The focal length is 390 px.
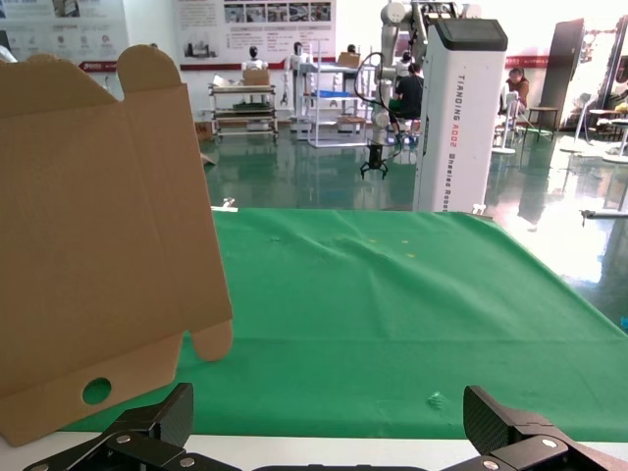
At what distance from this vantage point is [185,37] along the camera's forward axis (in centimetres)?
450.8

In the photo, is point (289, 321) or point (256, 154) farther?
point (256, 154)

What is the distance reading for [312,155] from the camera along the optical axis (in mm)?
3861

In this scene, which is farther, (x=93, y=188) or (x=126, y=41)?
(x=126, y=41)

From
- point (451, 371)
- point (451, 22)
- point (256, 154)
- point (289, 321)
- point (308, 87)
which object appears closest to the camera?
point (451, 371)

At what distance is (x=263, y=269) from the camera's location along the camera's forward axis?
0.559 metres

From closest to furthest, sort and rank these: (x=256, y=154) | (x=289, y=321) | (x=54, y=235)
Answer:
(x=54, y=235) → (x=289, y=321) → (x=256, y=154)

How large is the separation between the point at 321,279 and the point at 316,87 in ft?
13.271

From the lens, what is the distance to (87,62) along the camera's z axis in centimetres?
420.3

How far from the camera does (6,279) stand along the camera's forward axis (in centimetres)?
27.8

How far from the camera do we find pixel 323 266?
56.8 centimetres

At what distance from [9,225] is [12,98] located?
0.086m

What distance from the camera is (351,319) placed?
0.450 metres

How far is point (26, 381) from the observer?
0.310 metres

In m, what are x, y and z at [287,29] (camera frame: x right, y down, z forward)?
(-0.349, -2.487, 4.582)

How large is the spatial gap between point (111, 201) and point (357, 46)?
196.92 inches

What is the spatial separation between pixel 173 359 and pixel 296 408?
0.428 feet

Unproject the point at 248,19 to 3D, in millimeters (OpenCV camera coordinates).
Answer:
(-796, -2580, 4512)

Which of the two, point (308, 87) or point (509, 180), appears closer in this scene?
point (509, 180)

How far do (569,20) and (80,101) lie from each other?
577.6 cm

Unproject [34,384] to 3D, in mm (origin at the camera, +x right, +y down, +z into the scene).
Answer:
(-233, 122, 314)

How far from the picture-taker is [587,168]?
367.0cm

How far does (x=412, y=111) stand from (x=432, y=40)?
2.465 m
